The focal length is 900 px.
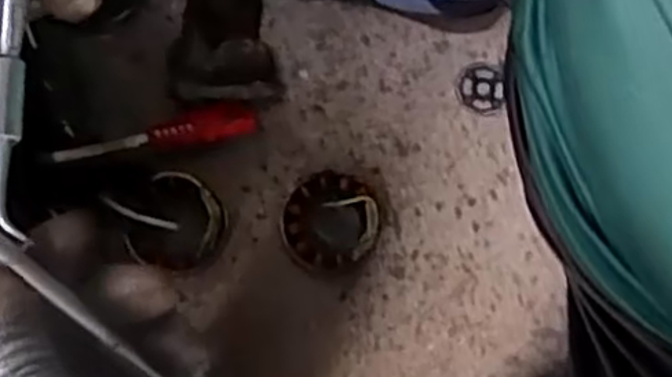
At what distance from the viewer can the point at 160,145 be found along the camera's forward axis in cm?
78.2

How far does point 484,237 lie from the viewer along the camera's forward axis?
805mm

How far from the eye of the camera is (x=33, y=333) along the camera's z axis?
0.776ft

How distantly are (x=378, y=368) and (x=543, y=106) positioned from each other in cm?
41.7

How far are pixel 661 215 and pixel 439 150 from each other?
48.1 centimetres

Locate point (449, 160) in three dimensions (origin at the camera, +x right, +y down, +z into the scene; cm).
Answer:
(10.3, -2.6, 82.4)

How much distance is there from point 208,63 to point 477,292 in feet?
1.025

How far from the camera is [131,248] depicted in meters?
0.750

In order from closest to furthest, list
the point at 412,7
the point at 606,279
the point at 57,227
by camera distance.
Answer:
the point at 57,227 < the point at 606,279 < the point at 412,7

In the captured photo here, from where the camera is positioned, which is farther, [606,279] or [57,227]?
[606,279]

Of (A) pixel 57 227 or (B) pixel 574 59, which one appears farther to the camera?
(B) pixel 574 59

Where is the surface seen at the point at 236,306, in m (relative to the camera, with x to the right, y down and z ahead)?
(-0.087, 0.102, 0.781)

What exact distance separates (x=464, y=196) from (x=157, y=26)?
328 mm

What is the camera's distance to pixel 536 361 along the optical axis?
0.792 m

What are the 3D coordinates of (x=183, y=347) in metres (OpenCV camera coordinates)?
(-0.044, 0.046, 0.262)

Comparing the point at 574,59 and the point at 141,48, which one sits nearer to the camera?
the point at 574,59

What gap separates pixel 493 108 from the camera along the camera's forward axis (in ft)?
2.731

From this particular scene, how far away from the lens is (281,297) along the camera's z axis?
2.597ft

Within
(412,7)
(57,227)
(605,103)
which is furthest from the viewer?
(412,7)

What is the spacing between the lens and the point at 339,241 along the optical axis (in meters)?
0.770

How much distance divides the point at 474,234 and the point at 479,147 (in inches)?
3.17

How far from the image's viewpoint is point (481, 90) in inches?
32.67

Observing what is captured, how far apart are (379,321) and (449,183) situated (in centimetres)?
13.8
